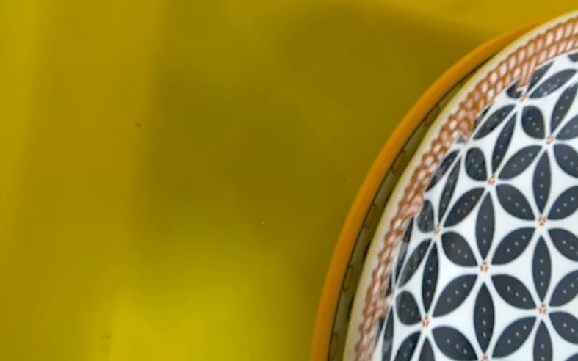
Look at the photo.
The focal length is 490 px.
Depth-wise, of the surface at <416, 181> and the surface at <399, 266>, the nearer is the surface at <416, 181>.
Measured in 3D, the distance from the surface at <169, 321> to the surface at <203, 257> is two centimetres.
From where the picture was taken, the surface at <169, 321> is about fifteen centimetres away.
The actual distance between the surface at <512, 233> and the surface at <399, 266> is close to five centimetres.
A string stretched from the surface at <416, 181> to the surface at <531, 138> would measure six centimetres.
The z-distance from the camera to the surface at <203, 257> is fifteen centimetres.
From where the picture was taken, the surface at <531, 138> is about fifteen centimetres away.
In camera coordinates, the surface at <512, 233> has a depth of fifteen centimetres.
